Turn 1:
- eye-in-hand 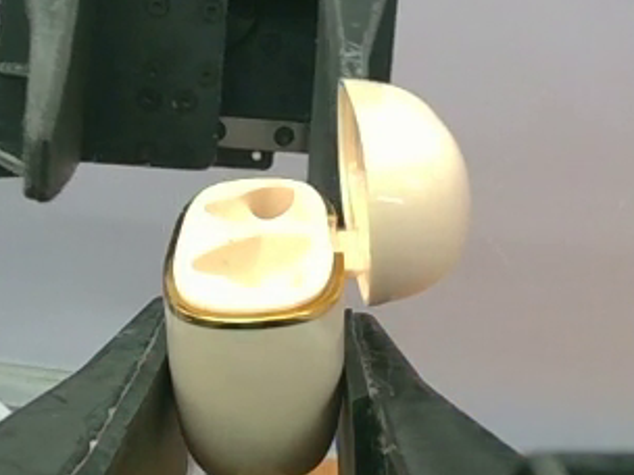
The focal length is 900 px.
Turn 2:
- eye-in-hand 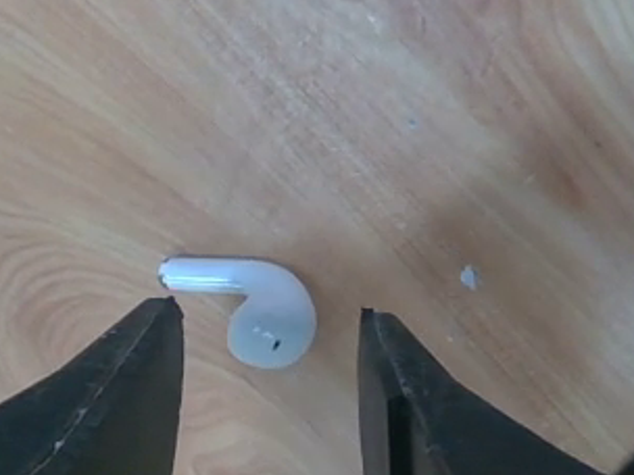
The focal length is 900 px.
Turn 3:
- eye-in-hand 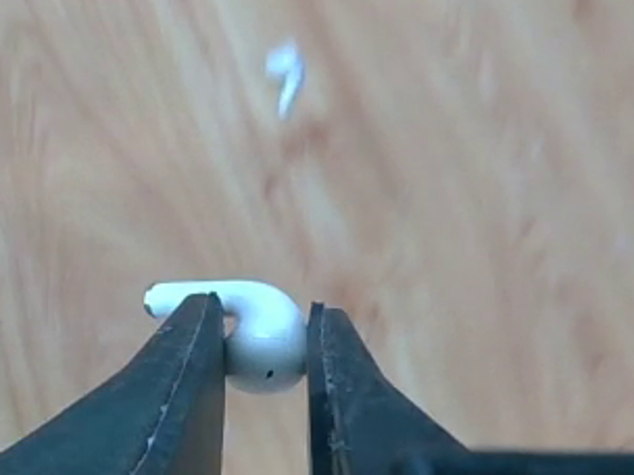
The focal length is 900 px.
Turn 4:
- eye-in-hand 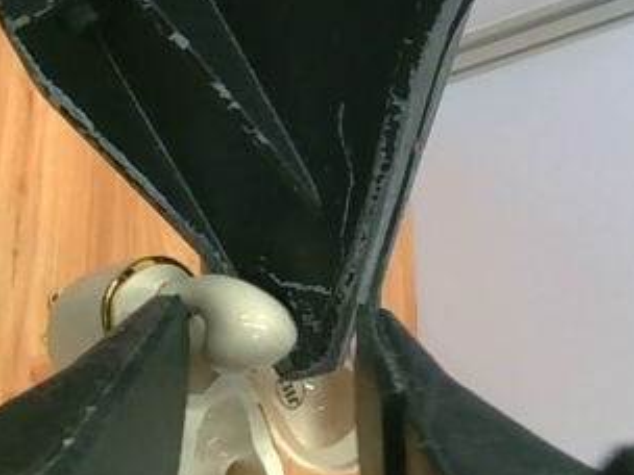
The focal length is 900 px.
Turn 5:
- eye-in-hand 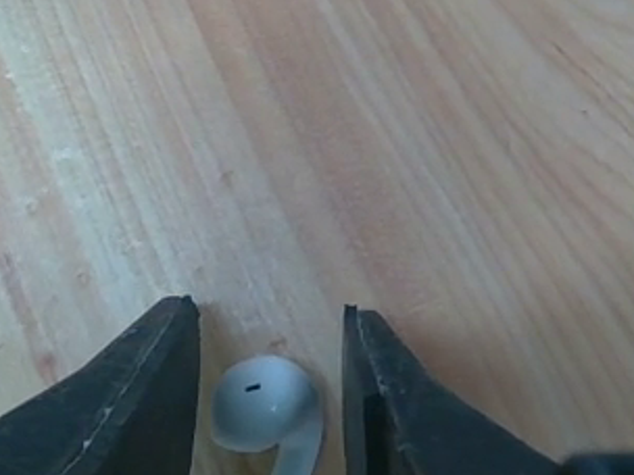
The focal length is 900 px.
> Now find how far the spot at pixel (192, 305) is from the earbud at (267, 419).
2 centimetres
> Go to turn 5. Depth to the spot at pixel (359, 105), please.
16 centimetres
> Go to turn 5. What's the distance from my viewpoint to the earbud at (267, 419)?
15 centimetres
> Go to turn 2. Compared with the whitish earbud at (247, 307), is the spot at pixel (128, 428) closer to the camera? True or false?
True
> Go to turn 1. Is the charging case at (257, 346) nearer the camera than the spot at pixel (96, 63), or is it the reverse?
The charging case at (257, 346)
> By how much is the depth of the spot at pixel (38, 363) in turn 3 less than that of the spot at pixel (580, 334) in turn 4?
38 centimetres
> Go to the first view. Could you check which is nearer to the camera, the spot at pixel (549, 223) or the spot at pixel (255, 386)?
The spot at pixel (255, 386)
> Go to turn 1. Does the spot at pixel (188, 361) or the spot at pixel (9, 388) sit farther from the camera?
The spot at pixel (9, 388)
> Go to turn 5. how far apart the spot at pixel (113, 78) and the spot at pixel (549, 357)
9 centimetres
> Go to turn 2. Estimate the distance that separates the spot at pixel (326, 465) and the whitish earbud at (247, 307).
3 centimetres
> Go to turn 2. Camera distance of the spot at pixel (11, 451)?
9 centimetres
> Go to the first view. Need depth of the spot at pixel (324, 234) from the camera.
11 centimetres
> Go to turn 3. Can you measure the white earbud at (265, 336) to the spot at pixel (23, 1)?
35 centimetres
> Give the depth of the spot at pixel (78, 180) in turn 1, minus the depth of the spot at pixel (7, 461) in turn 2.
67 centimetres
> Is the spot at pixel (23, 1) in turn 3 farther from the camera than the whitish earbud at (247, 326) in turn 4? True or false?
True
